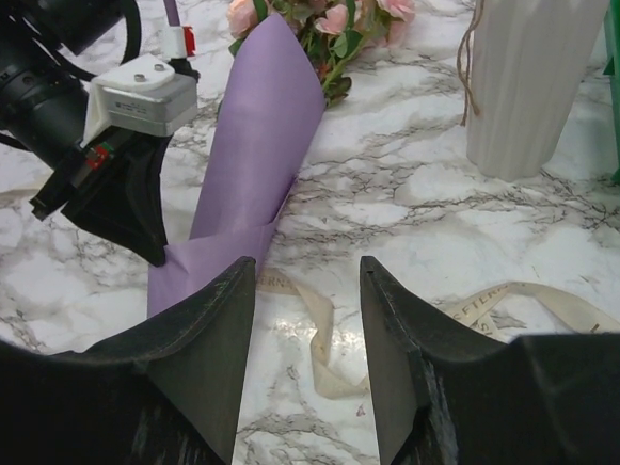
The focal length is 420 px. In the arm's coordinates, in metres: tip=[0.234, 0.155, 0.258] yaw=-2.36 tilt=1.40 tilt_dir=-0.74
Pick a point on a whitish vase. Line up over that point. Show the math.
Whitish vase: pixel (537, 32)
Where the gripper would land: (389, 372)
Offset right in the image: about 0.127 m
Offset up in the image: about 0.165 m
Image right, in the arm's axes = (cos(yaw), sin(yaw)) = (cos(-2.36), sin(-2.36)) = (-0.710, -0.704)
Image up, in the arm's axes = (-sin(yaw), cos(yaw)) = (0.704, -0.710)
Move = offset right * image right + offset up * image up = 0.127 * (-0.710, -0.704) + 0.165 * (0.704, -0.710) = (0.026, -0.207) m
Target = tip + move = (0.234, 0.155) + (0.026, -0.207) = (0.260, -0.052) m
Length of the move = sqrt(0.026^2 + (-0.207)^2) = 0.209 m
Lined up before the move (within 0.02 m)? 0.209 >= 0.02, so no
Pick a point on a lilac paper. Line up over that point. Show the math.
Lilac paper: pixel (273, 101)
Where the gripper would land: (389, 372)
Offset right in the image: about -0.085 m
Offset up in the image: about 0.248 m
Image right, in the arm's axes = (cos(yaw), sin(yaw)) = (cos(-2.36), sin(-2.36)) = (-0.710, -0.704)
Image up, in the arm's axes = (-sin(yaw), cos(yaw)) = (0.704, -0.710)
Move = offset right * image right + offset up * image up = -0.085 * (-0.710, -0.704) + 0.248 * (0.704, -0.710) = (0.235, -0.116) m
Target = tip + move = (0.234, 0.155) + (0.235, -0.116) = (0.469, 0.039) m
Length of the move = sqrt(0.235^2 + (-0.116)^2) = 0.262 m
Lined up before the move (within 0.02 m)? 0.262 >= 0.02, so no
